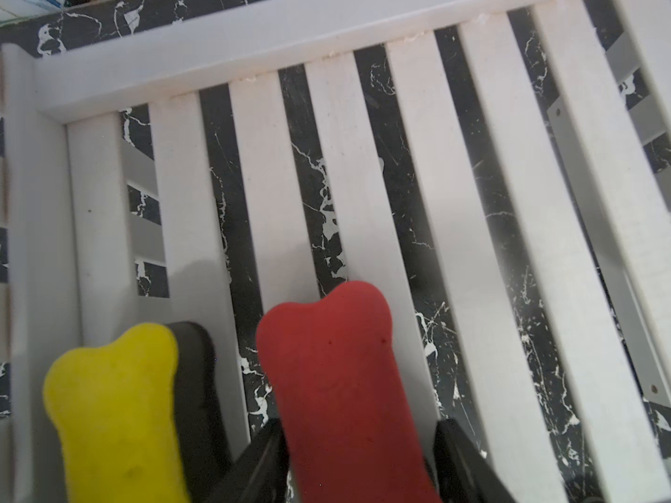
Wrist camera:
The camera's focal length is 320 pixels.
In this image, the depth of the spot at (x=213, y=261) is roughly 0.11m.
Between the spot at (x=181, y=200) and the red eraser at (x=338, y=368), the one that lies farther from the camera is the spot at (x=181, y=200).
Looking through the camera, the shelf at (x=475, y=225) is about 0.10m away.
The yellow eraser at (x=117, y=421) lies at roughly 0.09m from the camera.
The spot at (x=101, y=72) lies at roughly 0.12m from the camera.
Relative to the camera, the spot at (x=83, y=161) sits at a depth of 0.13m.
The z-distance from the camera to the spot at (x=441, y=157) is 0.11m.
